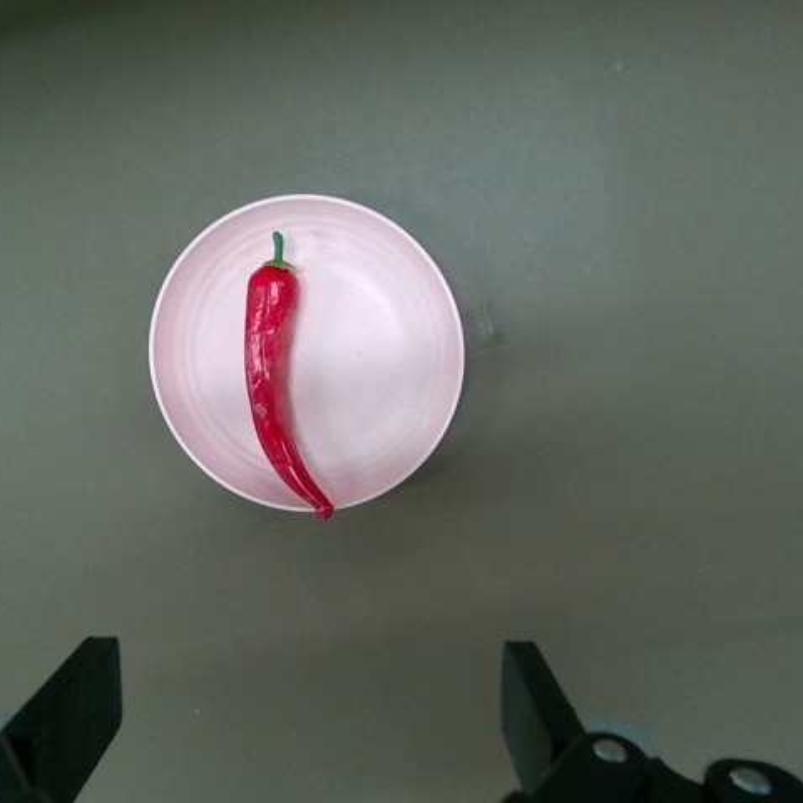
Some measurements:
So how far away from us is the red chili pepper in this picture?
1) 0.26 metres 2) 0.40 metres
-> 2) 0.40 metres
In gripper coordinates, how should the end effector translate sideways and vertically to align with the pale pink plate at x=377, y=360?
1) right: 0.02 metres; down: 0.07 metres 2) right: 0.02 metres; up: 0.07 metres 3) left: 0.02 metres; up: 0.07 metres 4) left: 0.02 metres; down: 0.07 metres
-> 2) right: 0.02 metres; up: 0.07 metres
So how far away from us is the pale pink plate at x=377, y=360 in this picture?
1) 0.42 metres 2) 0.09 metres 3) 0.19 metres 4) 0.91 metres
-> 1) 0.42 metres
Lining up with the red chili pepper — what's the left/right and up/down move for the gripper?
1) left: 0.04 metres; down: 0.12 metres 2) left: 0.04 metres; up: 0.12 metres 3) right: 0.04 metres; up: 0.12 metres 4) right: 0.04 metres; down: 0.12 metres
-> 2) left: 0.04 metres; up: 0.12 metres
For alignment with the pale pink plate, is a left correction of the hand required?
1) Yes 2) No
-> 2) No
